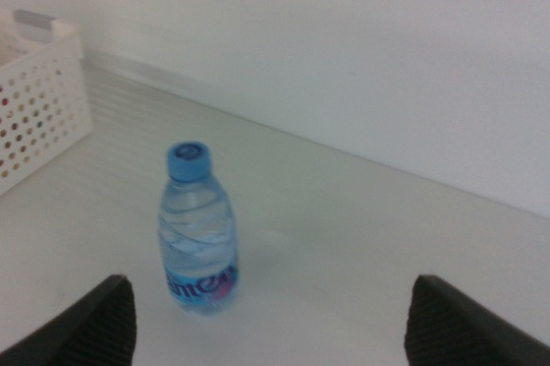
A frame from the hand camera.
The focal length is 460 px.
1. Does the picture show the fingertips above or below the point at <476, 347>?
Above.
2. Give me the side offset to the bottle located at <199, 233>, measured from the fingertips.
Left: 4.3 centimeters.
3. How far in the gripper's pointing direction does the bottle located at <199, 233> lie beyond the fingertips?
21.0 centimeters.
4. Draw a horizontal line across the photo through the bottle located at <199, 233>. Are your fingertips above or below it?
Below.
